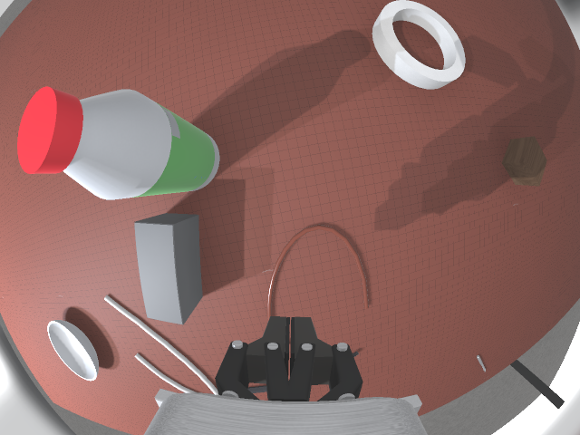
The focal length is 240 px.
(1) How far does the camera sit from the bowl at (x=73, y=349), in cm? Digits only.
Solution: 21.8
(2) How far does the camera sit from the bottle at (x=115, y=144), in cm? Digits only.
Solution: 7.1
(3) How far does the camera sit from the block at (x=169, y=265), in cm? Digits only.
Solution: 15.3
(4) How far does the camera sit from the spot at pixel (x=468, y=61), in cm? Digits only.
Solution: 18.2
(5) How far does the camera sit from the spot at pixel (x=249, y=46), in cm? Digits only.
Solution: 18.0
(6) How far does the camera sit from the spot at pixel (x=347, y=181), in cm? Digits only.
Solution: 20.0
(7) Estimate how far from the lens the spot at pixel (x=411, y=149) is. [cm] Digits only.
Solution: 19.7
(8) Find which of the spot at pixel (x=389, y=379) and the spot at pixel (x=394, y=169) lies farther from the camera.
Solution: spot at pixel (x=389, y=379)
